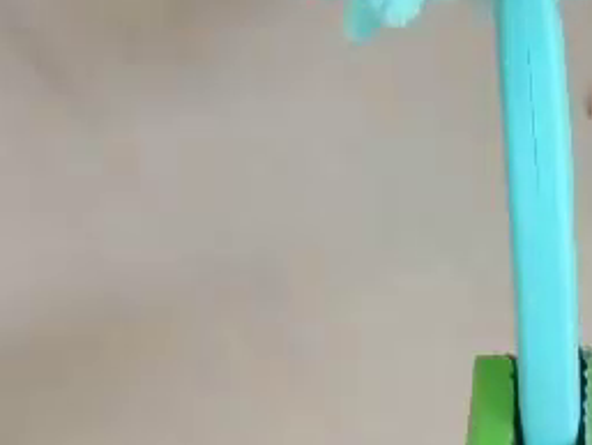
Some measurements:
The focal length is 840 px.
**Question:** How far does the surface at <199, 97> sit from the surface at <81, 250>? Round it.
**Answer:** 8 cm

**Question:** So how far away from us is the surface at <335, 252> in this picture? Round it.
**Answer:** 39 cm

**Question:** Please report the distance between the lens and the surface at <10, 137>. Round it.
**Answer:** 34 cm

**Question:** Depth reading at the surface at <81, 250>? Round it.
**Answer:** 35 cm

